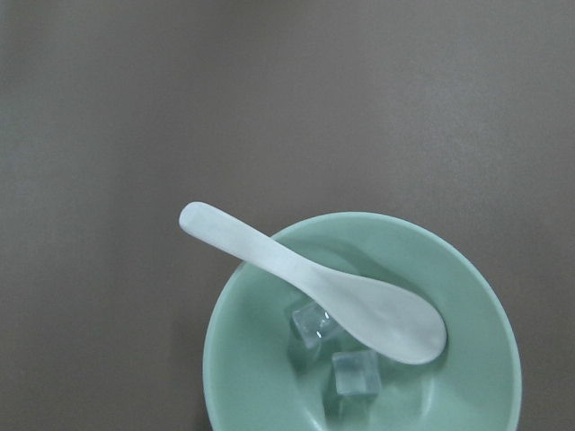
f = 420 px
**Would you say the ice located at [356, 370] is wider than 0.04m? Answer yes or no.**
no

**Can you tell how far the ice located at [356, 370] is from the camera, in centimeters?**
22.1cm

